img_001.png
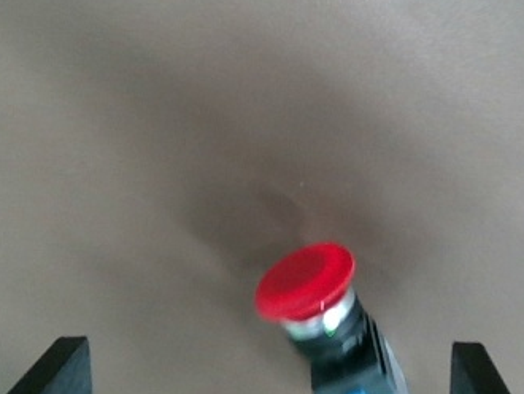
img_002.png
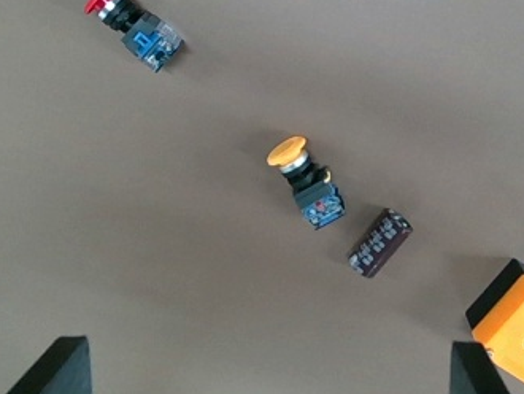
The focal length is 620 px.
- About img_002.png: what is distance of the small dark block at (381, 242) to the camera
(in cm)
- About 55.8 cm.
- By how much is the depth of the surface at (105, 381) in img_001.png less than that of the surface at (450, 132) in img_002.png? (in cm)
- 26.4 cm.
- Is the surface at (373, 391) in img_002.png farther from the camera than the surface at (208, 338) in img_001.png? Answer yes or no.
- Yes.
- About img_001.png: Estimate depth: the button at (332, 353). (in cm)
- About 22.5 cm.
